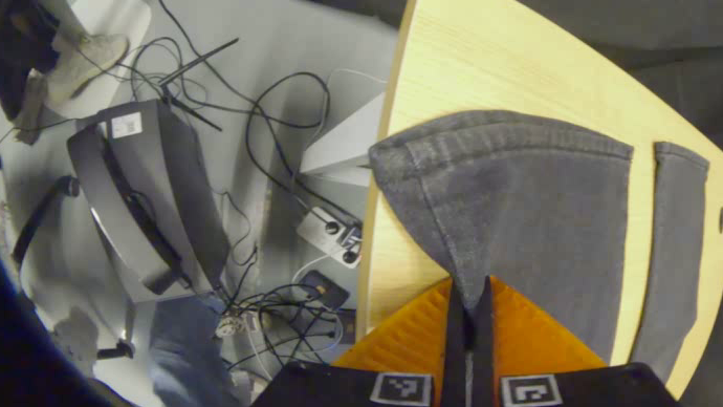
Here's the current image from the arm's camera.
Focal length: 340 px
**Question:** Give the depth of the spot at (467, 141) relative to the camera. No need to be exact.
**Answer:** It's about 16 centimetres away.

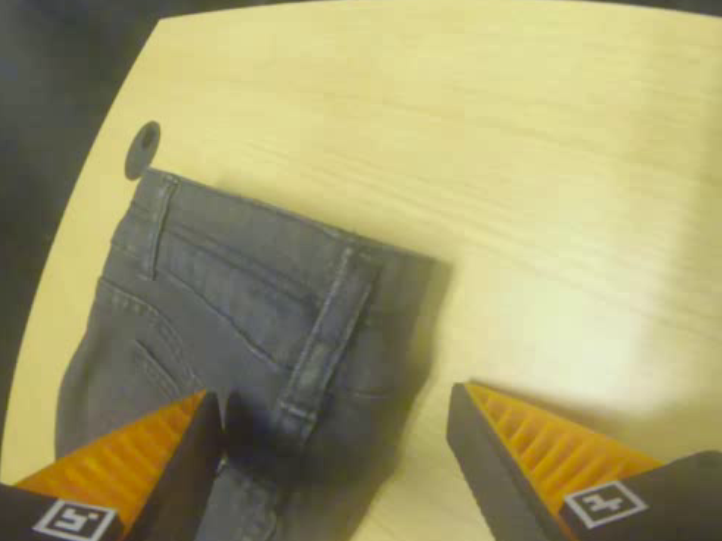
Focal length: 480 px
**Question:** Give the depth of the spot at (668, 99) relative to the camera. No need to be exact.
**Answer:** It's about 13 centimetres away.

